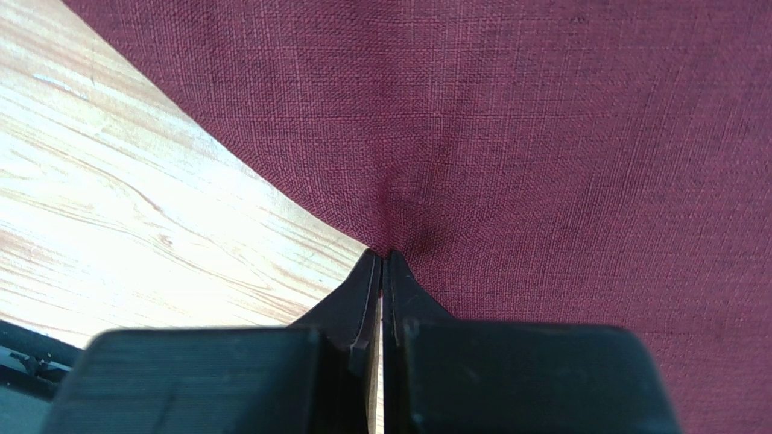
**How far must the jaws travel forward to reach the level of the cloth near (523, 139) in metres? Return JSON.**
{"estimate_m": 0.021}

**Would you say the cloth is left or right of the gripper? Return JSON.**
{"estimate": "right"}

